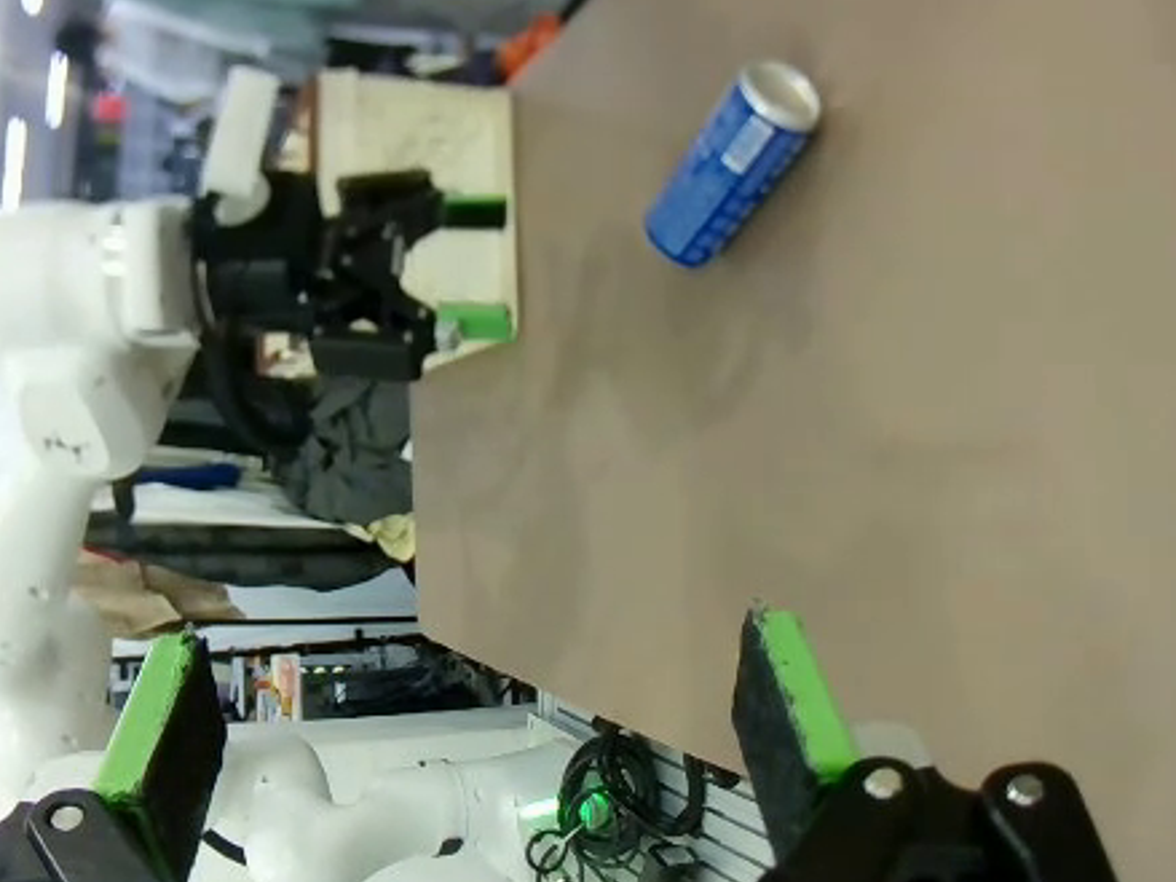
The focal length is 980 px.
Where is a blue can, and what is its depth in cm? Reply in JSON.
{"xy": [767, 119], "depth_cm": 48.6}
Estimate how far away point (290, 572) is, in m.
1.859
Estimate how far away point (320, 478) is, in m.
1.907
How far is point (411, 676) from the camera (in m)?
2.818
